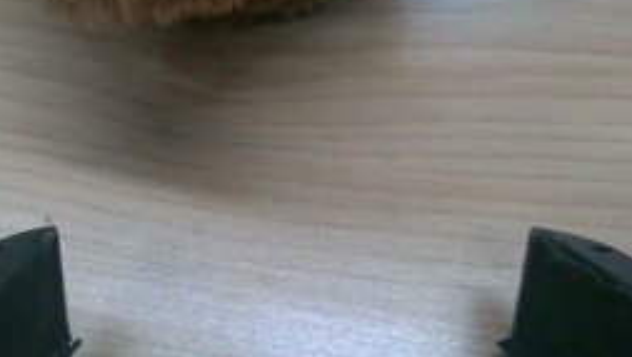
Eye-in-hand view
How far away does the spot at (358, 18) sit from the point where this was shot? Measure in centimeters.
15.3 centimetres
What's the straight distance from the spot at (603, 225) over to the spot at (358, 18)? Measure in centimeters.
7.9 centimetres
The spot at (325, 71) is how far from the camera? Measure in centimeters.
14.2 centimetres
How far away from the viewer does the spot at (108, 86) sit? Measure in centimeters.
13.6 centimetres
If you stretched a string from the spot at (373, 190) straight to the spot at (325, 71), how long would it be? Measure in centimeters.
3.7 centimetres
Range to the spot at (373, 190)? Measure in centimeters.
12.2 centimetres
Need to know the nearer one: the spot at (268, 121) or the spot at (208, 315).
the spot at (208, 315)
